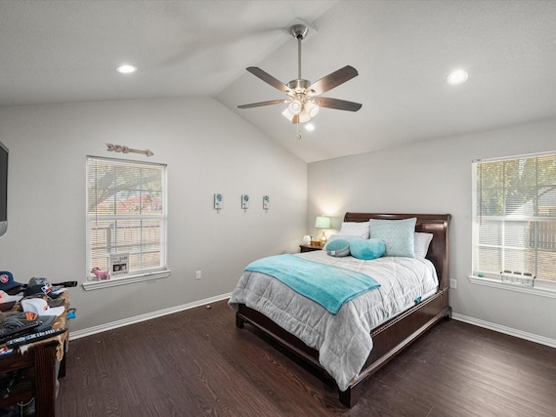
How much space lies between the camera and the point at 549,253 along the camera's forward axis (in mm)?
2680

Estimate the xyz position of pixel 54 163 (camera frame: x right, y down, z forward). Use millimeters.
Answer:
(-2284, -460, 2835)

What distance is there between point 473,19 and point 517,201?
81.6 inches

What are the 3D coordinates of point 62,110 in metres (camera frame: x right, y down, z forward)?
(-2.23, -1.01, 2.87)

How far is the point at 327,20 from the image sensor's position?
2.24m

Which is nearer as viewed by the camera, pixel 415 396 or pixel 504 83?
pixel 415 396

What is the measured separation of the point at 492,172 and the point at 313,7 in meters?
2.71

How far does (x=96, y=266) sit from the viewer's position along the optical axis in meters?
3.18

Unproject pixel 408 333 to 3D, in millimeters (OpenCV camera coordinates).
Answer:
(1269, 1206, 2526)

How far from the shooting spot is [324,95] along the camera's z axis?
126 inches

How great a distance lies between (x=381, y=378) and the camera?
2169 millimetres

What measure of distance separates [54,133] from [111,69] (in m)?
1.11

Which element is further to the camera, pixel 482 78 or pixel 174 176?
pixel 174 176

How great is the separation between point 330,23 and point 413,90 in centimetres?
114

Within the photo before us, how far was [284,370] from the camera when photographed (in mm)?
2300

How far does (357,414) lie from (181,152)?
3.42 metres

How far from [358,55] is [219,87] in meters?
1.86

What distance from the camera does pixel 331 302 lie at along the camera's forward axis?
2024mm

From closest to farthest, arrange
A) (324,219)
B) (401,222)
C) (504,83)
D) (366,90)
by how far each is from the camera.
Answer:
(504,83)
(366,90)
(401,222)
(324,219)

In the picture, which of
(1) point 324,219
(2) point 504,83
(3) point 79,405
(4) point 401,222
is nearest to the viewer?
(3) point 79,405

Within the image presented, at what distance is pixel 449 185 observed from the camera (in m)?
3.35

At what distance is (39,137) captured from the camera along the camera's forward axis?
276 centimetres

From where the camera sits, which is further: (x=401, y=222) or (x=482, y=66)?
(x=401, y=222)
